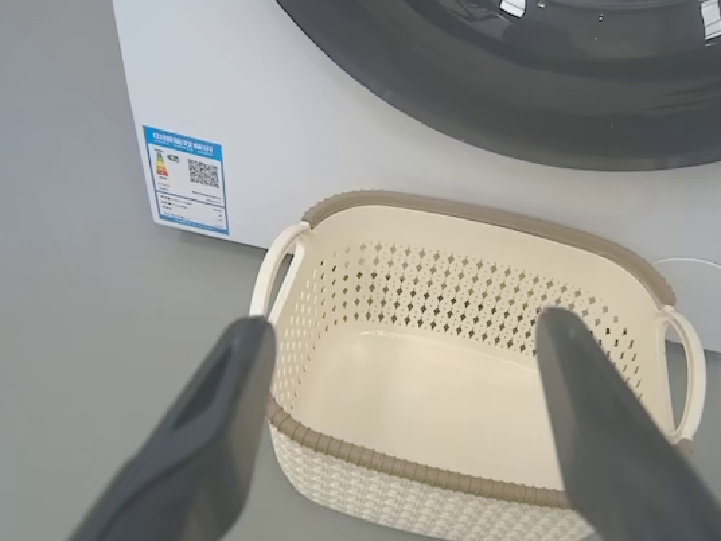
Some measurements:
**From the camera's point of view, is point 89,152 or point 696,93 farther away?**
point 89,152

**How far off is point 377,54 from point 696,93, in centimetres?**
19.0 centimeters

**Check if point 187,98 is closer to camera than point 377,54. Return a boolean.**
false

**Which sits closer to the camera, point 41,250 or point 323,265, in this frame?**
point 323,265

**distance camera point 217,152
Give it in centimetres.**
52.8 centimeters

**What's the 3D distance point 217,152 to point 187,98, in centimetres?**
5.0 centimeters

